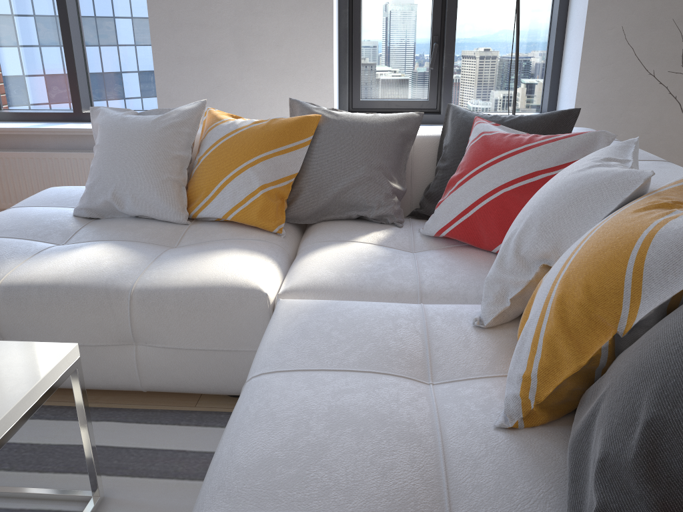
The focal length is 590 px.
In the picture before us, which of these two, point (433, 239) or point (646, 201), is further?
point (433, 239)

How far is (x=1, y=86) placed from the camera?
3833 mm

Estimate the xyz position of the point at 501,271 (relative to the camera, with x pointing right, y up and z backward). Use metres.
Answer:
(0.38, -0.04, -1.41)

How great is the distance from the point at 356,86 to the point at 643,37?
5.19 feet

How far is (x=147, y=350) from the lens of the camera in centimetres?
176

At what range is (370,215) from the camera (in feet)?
7.25

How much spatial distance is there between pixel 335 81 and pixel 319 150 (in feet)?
3.99

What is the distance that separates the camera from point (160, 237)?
2.14 m

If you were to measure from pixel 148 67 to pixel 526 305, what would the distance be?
3.21 meters

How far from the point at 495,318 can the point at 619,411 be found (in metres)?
0.62

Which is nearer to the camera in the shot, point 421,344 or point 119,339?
point 421,344

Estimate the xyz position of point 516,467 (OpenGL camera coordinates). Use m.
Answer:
(0.28, -0.34, -0.96)

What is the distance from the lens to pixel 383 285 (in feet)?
5.60

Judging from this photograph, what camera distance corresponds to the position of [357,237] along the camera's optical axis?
207 cm

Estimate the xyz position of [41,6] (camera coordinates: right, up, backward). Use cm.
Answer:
(-185, 154, -365)

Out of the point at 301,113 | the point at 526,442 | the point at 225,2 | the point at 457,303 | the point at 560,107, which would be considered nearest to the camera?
the point at 526,442

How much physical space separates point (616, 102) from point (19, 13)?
358 cm

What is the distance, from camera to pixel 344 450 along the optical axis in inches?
39.2

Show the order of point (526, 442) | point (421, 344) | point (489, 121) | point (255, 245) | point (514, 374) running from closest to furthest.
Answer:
point (526, 442), point (514, 374), point (421, 344), point (255, 245), point (489, 121)

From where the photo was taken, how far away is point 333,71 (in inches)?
126

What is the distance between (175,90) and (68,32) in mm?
874

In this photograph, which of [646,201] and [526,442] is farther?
[646,201]

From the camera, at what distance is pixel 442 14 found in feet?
11.4
